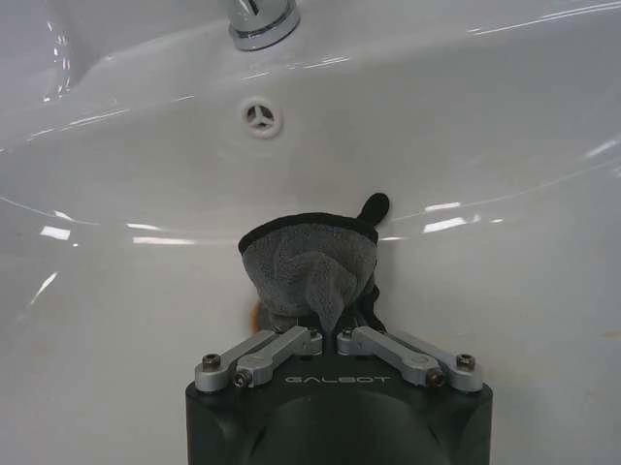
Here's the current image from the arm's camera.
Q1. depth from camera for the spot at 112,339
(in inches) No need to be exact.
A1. 12 in.

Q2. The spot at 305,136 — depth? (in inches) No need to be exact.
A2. 10 in.

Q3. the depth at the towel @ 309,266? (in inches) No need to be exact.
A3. 7 in.

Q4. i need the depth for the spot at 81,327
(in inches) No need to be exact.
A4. 12 in.

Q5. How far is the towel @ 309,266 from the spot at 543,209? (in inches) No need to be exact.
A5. 6 in.

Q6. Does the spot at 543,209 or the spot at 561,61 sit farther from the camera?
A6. The spot at 543,209.

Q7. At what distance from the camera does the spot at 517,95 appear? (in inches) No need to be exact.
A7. 8 in.

